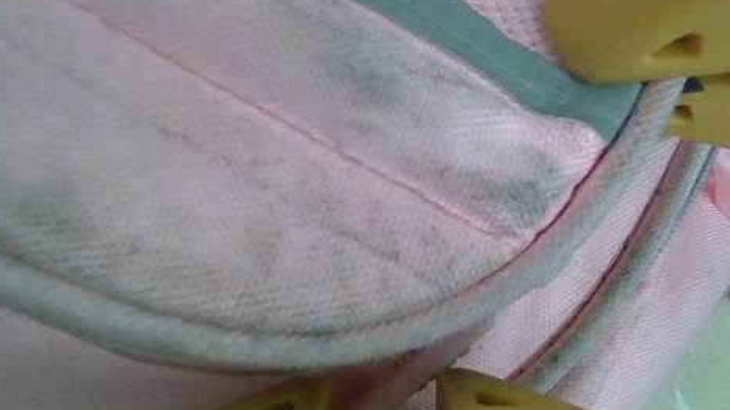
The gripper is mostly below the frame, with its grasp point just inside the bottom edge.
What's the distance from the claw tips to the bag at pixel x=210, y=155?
1.8 in
